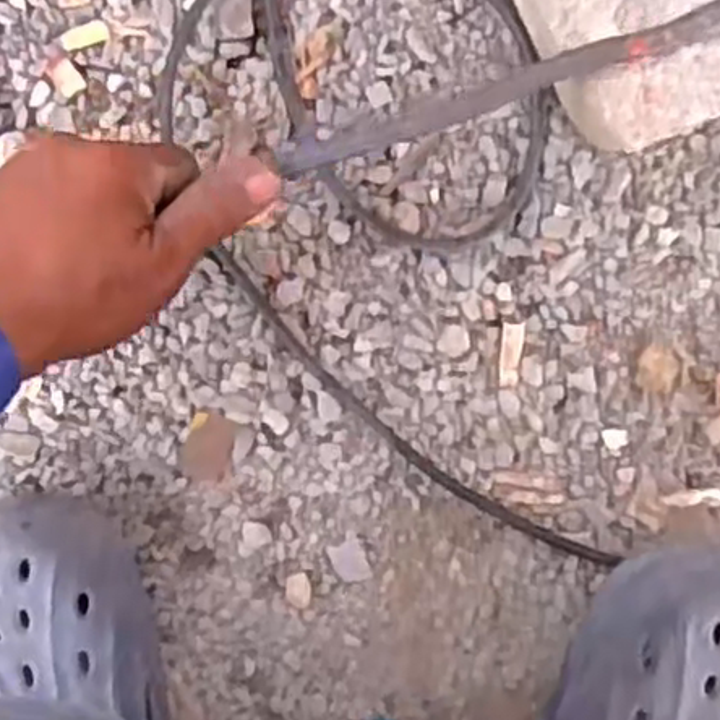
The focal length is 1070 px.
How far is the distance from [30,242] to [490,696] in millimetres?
316

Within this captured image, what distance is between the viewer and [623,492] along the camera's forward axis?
20.09 inches

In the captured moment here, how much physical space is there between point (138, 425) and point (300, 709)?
15.8cm

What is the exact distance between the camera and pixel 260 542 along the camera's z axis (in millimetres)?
527

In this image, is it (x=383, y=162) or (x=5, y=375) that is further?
(x=383, y=162)

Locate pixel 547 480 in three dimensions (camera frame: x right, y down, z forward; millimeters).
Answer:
(85, 54, 514)

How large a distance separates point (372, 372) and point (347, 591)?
107 mm

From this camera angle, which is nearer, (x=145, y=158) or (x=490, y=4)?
(x=145, y=158)

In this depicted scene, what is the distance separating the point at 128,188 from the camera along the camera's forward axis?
37.8cm

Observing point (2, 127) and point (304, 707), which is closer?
point (2, 127)

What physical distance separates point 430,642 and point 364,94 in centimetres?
26.1

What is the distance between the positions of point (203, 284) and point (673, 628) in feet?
0.81

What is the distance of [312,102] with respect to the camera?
47.7 cm

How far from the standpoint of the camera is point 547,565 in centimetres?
52.3

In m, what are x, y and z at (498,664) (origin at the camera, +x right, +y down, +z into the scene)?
(0.063, 0.141, 0.536)

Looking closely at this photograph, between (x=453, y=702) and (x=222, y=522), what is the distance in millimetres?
137

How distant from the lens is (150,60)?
48.0cm

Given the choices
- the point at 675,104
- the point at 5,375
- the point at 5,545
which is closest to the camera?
the point at 5,375

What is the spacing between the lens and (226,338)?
19.85 inches

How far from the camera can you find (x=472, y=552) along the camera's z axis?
0.53 meters

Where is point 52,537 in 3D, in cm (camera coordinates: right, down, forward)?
(-13.5, 7.8, 47.1)

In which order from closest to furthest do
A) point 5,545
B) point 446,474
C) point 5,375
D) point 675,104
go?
point 5,375
point 675,104
point 5,545
point 446,474

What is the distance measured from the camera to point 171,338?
505mm
